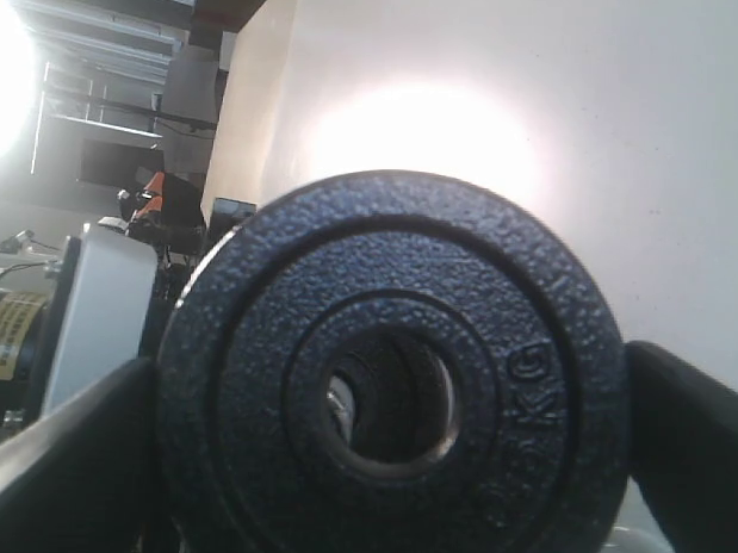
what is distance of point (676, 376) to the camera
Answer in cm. about 9 cm
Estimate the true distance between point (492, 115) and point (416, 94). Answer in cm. about 13 cm
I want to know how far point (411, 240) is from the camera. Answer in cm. about 10 cm
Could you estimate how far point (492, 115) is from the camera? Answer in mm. about 350 mm
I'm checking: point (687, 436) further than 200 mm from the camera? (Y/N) N
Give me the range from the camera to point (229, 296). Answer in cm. about 9 cm
